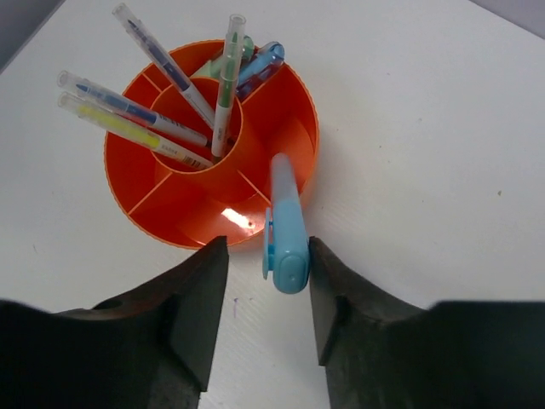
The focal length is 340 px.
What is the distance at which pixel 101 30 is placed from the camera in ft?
1.188

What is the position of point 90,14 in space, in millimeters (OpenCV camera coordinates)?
(-211, -208, 368)

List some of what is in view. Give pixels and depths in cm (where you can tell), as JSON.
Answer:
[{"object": "pastel blue marker", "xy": [286, 226], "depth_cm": 14.9}, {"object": "round orange plastic organizer", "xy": [300, 111]}]

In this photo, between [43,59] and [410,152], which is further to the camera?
[43,59]

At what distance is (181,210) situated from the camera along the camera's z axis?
0.895 ft

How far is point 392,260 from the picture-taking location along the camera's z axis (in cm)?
28.4

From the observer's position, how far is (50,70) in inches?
14.19

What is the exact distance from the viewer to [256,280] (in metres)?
0.294

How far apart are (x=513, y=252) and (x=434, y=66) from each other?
17.9 centimetres

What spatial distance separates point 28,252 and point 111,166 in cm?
18.1

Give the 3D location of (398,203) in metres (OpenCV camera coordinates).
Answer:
(0.104, 0.001, 0.292)

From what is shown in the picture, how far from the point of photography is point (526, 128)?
291 millimetres

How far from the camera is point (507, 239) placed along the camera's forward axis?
0.276m

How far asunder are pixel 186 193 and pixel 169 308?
0.187 metres

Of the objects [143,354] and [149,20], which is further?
[149,20]

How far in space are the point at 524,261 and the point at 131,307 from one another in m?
0.308

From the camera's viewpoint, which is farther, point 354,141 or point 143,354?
point 354,141

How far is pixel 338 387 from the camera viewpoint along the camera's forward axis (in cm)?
8.3
